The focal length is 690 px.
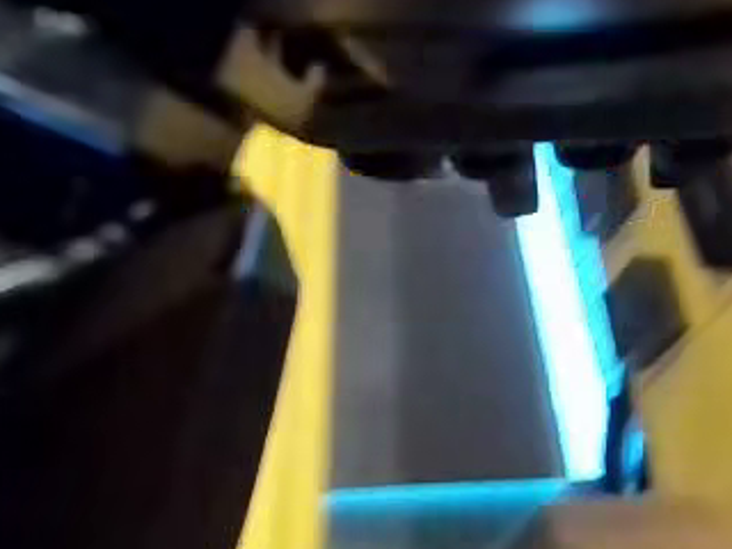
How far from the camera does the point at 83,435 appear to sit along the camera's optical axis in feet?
0.193

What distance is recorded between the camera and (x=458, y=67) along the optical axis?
5.8 centimetres

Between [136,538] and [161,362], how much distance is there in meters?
0.018

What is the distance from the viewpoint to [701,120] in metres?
0.065

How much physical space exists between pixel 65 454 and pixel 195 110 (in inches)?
1.16

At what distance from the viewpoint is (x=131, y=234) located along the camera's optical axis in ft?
0.188

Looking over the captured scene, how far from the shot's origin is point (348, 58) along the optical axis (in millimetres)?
59

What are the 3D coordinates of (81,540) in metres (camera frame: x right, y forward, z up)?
(-0.024, 0.063, -0.023)

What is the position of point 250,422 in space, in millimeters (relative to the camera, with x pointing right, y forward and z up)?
(-12, 78, -16)

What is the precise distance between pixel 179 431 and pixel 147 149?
0.087 ft

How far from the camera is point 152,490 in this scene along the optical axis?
0.225 ft

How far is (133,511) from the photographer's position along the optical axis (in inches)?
2.65

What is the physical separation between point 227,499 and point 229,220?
0.033 meters

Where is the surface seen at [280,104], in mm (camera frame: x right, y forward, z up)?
(-7, 65, 15)

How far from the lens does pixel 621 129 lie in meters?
0.068

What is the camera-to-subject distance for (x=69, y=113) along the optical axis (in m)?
0.058

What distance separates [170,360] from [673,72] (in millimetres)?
50

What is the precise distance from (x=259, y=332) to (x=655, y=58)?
47 millimetres
